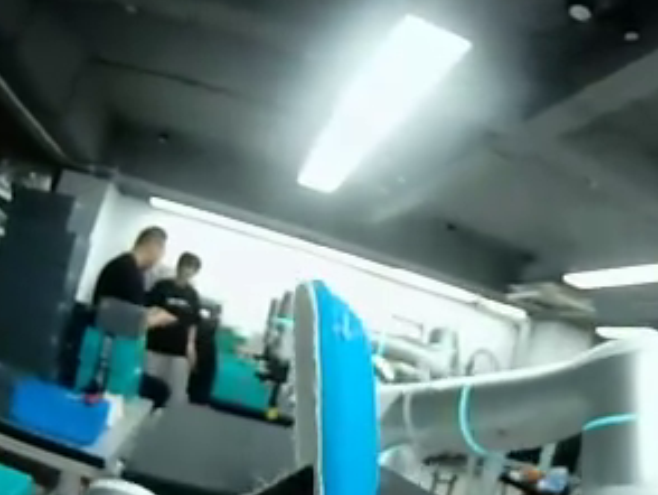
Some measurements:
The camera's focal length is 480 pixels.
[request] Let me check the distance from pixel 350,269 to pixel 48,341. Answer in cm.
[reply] 402.8cm
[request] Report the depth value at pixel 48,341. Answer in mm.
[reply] 1573mm
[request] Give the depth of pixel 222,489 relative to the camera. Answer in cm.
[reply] 124.5cm
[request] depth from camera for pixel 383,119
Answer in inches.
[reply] 93.5in
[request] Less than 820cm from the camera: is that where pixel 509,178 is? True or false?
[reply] true
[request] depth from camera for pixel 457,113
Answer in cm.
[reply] 306.9cm
